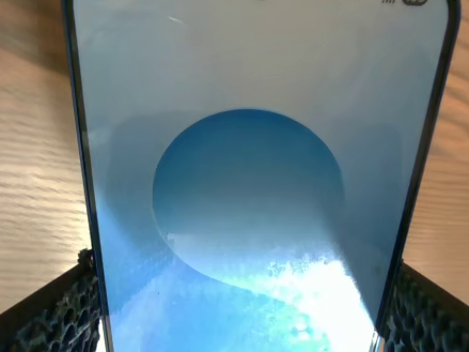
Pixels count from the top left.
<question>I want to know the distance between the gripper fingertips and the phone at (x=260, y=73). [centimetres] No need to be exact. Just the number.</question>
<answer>6</answer>
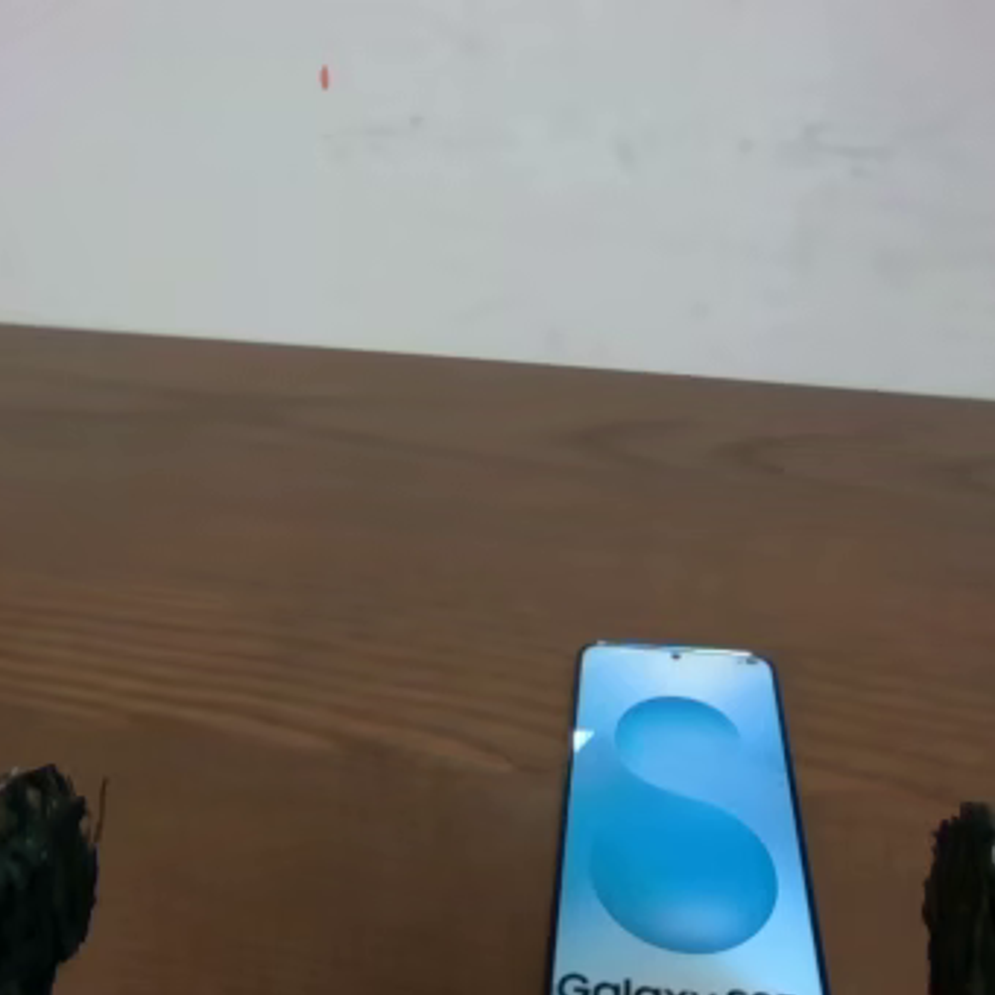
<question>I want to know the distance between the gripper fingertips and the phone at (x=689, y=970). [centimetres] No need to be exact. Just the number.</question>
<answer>19</answer>
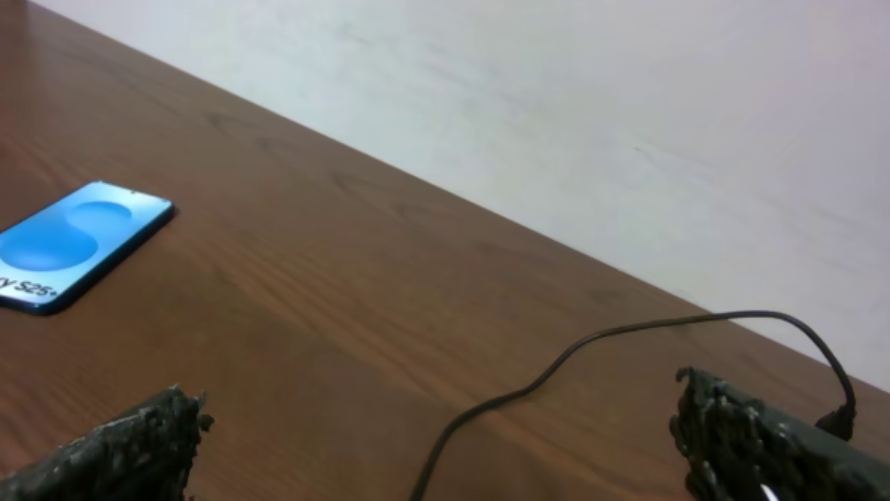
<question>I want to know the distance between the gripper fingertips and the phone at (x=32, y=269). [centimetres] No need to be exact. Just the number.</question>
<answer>34</answer>
